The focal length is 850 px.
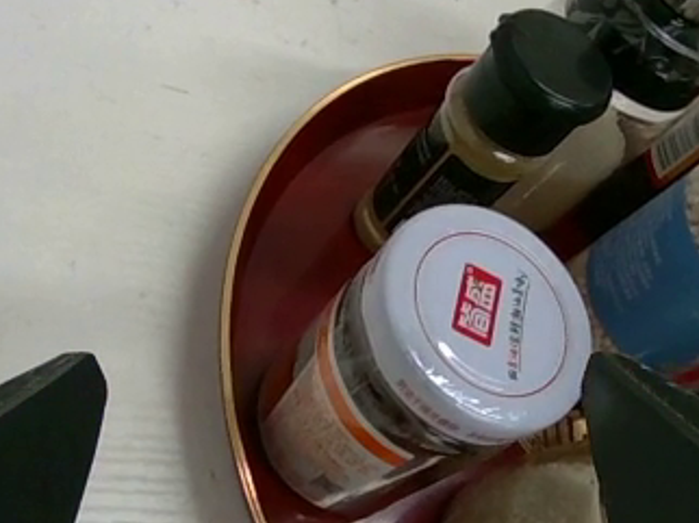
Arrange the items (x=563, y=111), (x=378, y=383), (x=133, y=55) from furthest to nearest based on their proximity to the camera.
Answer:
(x=133, y=55) > (x=563, y=111) > (x=378, y=383)

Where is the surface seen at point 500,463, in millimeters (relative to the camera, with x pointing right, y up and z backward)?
(54, -72, -300)

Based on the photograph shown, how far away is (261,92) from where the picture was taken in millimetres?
342

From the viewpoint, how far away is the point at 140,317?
0.275 meters

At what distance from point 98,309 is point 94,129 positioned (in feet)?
0.228

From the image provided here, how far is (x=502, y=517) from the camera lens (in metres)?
0.253

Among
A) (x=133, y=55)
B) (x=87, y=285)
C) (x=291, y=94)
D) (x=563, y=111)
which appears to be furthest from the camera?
(x=291, y=94)

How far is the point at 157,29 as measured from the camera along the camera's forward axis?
1.096 ft

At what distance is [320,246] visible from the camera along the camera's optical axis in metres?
0.315

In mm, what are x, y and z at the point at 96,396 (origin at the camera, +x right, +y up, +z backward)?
(-45, -24, -149)

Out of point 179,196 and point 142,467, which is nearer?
point 142,467

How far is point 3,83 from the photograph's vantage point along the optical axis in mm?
294

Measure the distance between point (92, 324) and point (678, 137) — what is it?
0.234 m

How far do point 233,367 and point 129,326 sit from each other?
39mm

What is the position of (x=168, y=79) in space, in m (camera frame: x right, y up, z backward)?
(-0.069, 0.069, -0.325)

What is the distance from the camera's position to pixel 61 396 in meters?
0.131

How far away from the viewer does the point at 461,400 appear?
0.192 meters

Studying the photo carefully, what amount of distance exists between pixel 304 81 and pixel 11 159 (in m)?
0.126

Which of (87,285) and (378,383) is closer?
(378,383)

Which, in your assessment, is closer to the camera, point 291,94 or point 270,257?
point 270,257

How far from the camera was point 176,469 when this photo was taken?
0.257 meters

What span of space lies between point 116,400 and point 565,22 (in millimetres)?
180

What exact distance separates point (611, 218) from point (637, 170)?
0.024m
